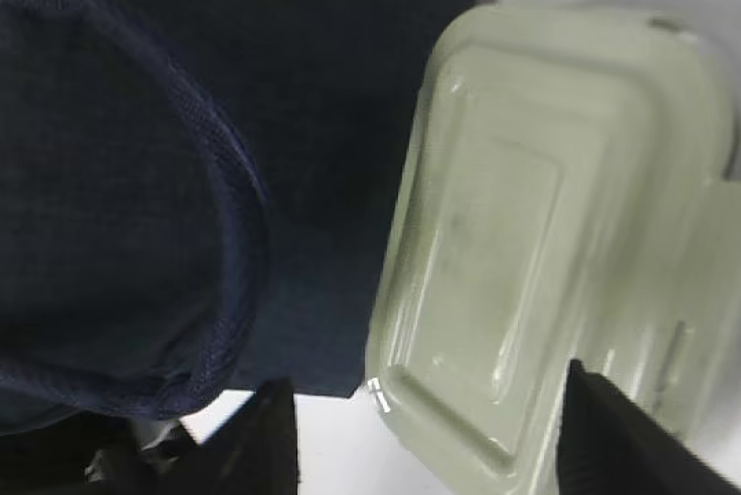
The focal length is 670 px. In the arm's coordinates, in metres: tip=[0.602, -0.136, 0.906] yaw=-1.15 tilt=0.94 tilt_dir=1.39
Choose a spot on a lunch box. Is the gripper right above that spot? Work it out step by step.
Lunch box: pixel (543, 241)
Where the gripper would land: (714, 368)
Gap right in the image ≈ -0.015 m
Gap up in the image ≈ 0.034 m
Image right, in the arm's axes = (cos(yaw), sin(yaw)) = (cos(-1.15), sin(-1.15)) = (0.408, -0.913)
Image up, in the arm's axes = (-sin(yaw), cos(yaw)) = (0.913, 0.408)
Move = gap right * image right + gap up * image up = -0.015 * (0.408, -0.913) + 0.034 * (0.913, 0.408) = (0.025, 0.028) m
Goal = tip + move = (0.602, -0.136) + (0.025, 0.028) = (0.627, -0.108) m
Length of the move = sqrt(0.025^2 + 0.028^2) = 0.038 m
Lined up (within 0.02 m)? 0.038 >= 0.02, so no
